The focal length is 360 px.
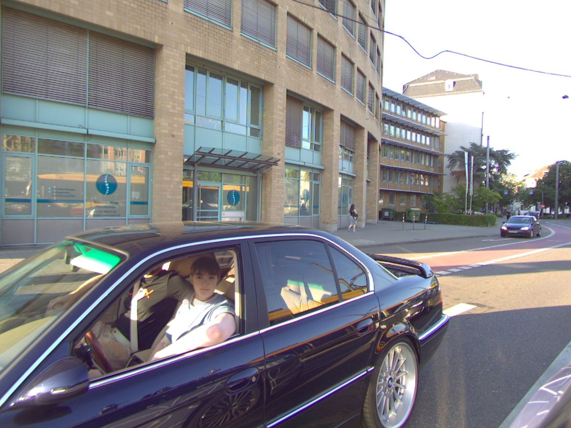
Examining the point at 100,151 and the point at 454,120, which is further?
the point at 454,120

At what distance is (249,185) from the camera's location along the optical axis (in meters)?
17.0

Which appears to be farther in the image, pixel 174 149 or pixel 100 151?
pixel 100 151

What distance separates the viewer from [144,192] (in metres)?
13.0

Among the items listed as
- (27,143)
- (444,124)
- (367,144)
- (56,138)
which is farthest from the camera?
(444,124)

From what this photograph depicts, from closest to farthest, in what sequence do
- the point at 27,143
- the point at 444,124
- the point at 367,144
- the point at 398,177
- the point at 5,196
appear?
the point at 5,196 → the point at 27,143 → the point at 367,144 → the point at 398,177 → the point at 444,124

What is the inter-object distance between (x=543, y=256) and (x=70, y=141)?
16507 mm

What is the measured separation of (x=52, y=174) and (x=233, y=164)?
6.96 meters

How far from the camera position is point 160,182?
1254 centimetres

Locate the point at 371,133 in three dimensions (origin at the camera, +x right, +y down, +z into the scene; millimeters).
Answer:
(6843, -6263, 29618)

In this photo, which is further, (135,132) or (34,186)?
(135,132)

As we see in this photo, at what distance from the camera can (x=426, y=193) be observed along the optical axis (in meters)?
52.2

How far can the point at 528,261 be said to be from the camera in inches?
462

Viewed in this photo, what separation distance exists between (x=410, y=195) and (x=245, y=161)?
44.0 m

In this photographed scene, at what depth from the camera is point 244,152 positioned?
46.7 ft

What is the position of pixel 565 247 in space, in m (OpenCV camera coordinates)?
(12.28, 1.42, 16.86)

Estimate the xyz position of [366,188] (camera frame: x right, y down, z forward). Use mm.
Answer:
(5781, -1800, 26356)

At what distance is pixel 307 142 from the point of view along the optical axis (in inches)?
877

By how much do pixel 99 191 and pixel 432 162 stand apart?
58.2 meters

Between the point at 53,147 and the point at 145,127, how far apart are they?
3.76 m

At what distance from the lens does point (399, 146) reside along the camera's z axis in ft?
170

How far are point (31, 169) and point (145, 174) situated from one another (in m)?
3.51

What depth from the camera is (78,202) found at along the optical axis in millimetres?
11447
